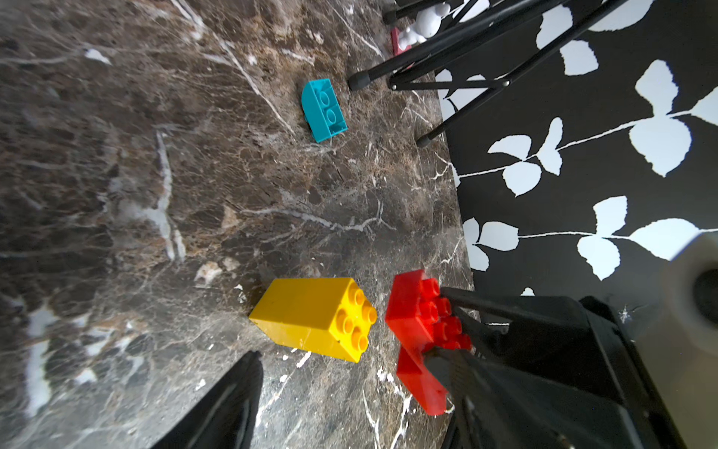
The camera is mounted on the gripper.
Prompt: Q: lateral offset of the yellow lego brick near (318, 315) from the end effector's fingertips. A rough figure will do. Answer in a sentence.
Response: The left/right displacement of the yellow lego brick near (318, 315) relative to the tool tip is 2cm to the left.

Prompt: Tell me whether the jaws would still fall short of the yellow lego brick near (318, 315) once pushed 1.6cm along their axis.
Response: Yes.

